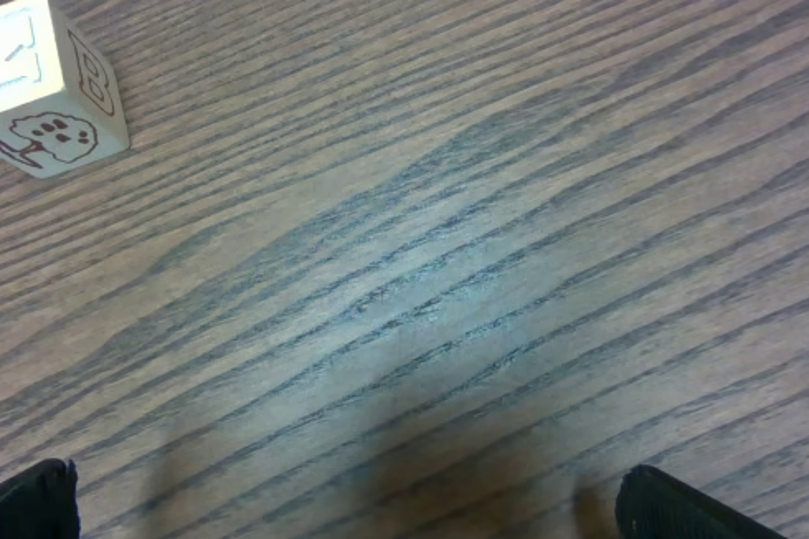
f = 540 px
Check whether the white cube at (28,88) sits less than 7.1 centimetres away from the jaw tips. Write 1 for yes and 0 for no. 0
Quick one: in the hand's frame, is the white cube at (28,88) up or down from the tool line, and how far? up 6.3 centimetres
